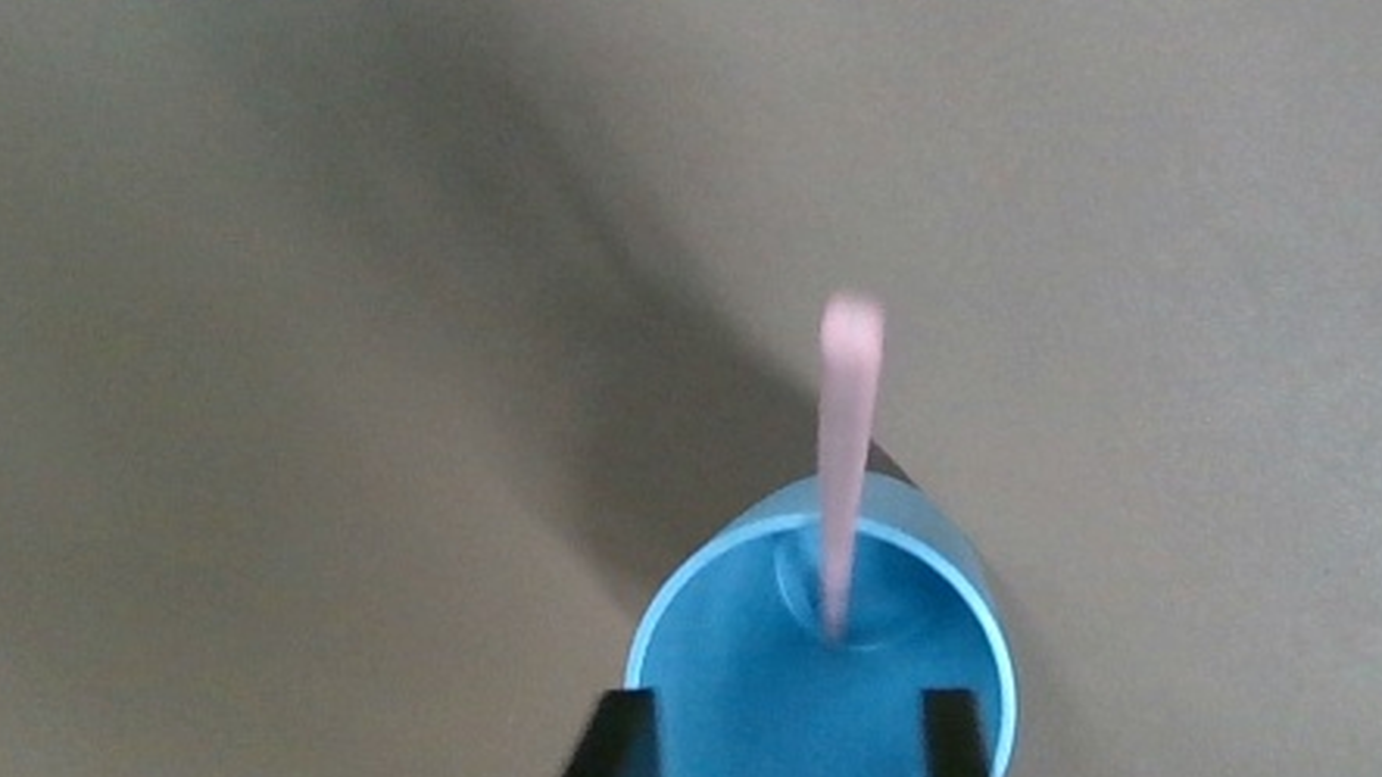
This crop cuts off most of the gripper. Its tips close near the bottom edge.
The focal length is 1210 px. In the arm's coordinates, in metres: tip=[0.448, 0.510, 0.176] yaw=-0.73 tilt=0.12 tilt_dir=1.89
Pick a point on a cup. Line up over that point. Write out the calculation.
Cup: pixel (797, 756)
Going straight down, the gripper lands at: (880, 505)
Gap right in the image ≈ -0.019 m
Gap up in the image ≈ -0.054 m
Image right, in the arm's axes = (cos(yaw), sin(yaw)) = (cos(-0.73), sin(-0.73)) = (0.745, -0.667)
Image up, in the arm's axes = (-sin(yaw), cos(yaw)) = (0.667, 0.745)
Move = gap right × image right + gap up × image up = -0.019 × (0.745, -0.667) + (-0.054) × (0.667, 0.745) = (-0.050, -0.028) m
Goal = tip + move = (0.448, 0.510) + (-0.050, -0.028) = (0.398, 0.482) m
Length of the move = √((-0.050)² + (-0.028)²) = 0.057 m
Lined up already (within 0.02 m)? 0.057 ≥ 0.02, so no
